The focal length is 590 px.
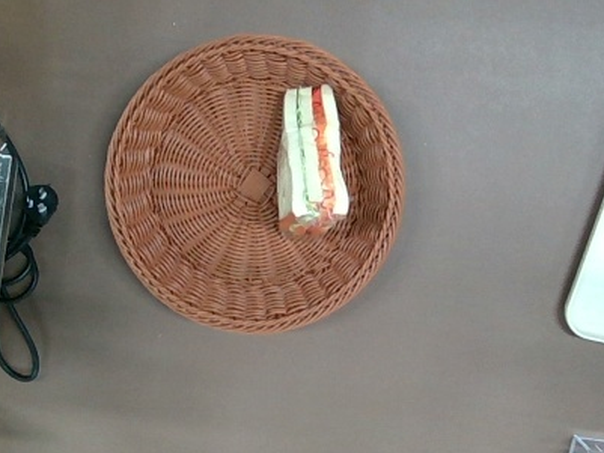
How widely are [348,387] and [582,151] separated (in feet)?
1.18

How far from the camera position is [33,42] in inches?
23.10

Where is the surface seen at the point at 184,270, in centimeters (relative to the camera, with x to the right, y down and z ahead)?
(-12.5, 4.6, 61.2)

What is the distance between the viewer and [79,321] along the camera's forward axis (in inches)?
25.26

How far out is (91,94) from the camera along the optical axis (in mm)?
599

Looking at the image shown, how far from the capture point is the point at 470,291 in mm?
658

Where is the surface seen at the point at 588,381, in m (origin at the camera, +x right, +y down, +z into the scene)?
(0.327, 0.178, 0.684)

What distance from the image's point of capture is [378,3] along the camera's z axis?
0.60 metres

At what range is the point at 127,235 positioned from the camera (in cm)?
57.9

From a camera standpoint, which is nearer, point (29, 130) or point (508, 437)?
point (29, 130)

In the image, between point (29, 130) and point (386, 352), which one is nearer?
point (29, 130)

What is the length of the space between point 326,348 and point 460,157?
25.5 centimetres

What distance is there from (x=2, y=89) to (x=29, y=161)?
0.08 meters

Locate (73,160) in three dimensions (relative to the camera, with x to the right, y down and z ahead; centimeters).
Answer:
(-24.4, -7.1, 61.0)

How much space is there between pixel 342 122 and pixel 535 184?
0.717 ft

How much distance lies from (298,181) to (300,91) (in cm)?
11.0

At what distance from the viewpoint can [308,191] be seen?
50.8 centimetres

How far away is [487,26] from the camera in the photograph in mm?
609

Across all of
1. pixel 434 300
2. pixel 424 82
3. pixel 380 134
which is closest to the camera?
pixel 380 134

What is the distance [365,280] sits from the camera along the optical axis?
1.949 ft

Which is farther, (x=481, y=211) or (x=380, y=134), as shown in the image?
(x=481, y=211)

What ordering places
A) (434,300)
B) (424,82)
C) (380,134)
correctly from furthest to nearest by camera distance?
1. (434,300)
2. (424,82)
3. (380,134)

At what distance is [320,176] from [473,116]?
20.5cm
